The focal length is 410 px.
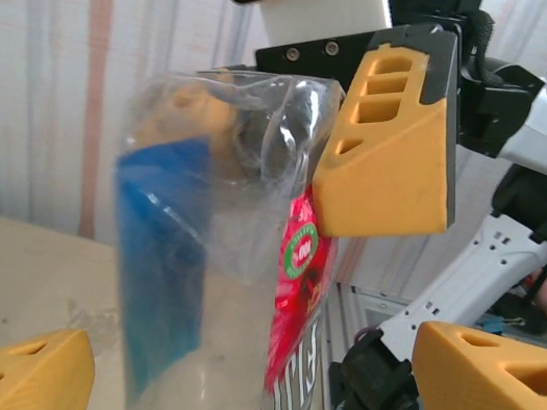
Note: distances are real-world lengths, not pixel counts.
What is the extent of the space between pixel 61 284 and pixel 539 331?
90.3 centimetres

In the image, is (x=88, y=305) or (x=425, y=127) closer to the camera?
(x=425, y=127)

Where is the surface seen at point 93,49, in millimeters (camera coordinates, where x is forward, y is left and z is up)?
(647, 300, 259)

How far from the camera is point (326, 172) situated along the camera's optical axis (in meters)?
0.090

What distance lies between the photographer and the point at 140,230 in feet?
0.263

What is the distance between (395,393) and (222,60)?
524 mm

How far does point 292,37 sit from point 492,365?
0.450 ft

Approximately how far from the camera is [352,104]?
0.349 ft

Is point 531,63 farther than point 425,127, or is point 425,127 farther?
point 531,63

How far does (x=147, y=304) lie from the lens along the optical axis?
0.280 ft

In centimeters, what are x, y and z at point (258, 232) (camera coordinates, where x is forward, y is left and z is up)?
(7.9, 0.3, -0.5)

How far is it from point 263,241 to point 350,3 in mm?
115

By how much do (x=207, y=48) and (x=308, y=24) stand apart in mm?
525

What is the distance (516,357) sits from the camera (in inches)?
2.95

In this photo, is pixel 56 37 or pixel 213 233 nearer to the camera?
pixel 213 233

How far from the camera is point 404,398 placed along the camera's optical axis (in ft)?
1.487

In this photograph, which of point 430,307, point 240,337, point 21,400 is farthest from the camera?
point 430,307

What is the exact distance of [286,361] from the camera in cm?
9.8

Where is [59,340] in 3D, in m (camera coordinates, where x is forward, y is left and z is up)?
(0.081, 0.044, -0.028)

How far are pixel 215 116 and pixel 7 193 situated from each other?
866 mm

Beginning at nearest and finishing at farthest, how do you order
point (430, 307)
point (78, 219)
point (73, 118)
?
point (430, 307) → point (73, 118) → point (78, 219)

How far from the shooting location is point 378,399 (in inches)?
17.77

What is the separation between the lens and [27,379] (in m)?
0.067
